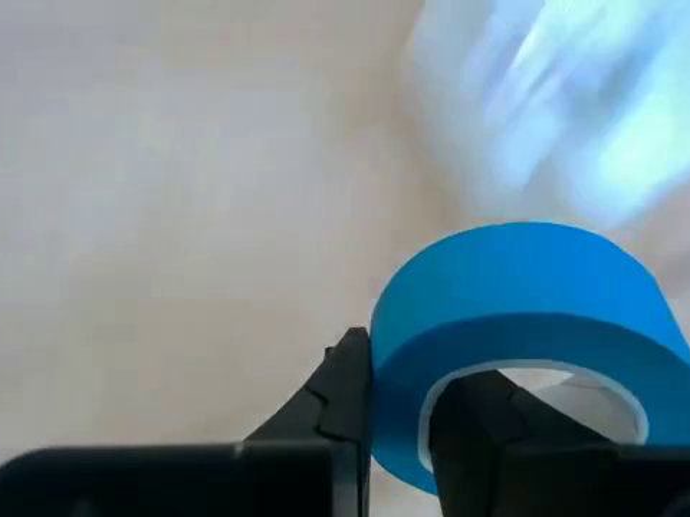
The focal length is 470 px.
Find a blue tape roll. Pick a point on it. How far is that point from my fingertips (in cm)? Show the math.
Where the fingertips would meet: at (391, 344), depth ~ 11.0 cm
Blue tape roll: at (528, 292), depth ~ 7.3 cm
Forward = object depth - fingertip depth = 7.3 - 11.0 = -3.7 cm
Right of the fingertips ~ 1.8 cm
Down from the fingertips ~ -1.5 cm
Total distance = sqrt(forward**2 + right**2 + down**2) = sqrt((-3.7)**2 + 1.8**2 + (-1.5)**2) = 4.4 cm
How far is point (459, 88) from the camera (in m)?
0.235
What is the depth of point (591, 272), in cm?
7.7
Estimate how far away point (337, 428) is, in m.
0.063
